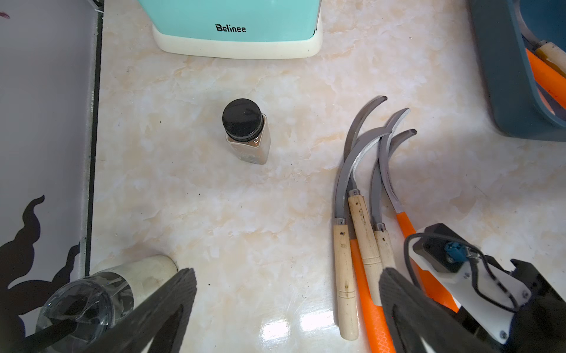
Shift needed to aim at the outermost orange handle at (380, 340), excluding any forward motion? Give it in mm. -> right by 115 mm / down by 193 mm
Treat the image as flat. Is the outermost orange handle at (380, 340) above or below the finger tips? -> below
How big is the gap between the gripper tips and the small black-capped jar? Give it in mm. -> 154 mm
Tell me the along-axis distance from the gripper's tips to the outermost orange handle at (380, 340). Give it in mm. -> 63 mm
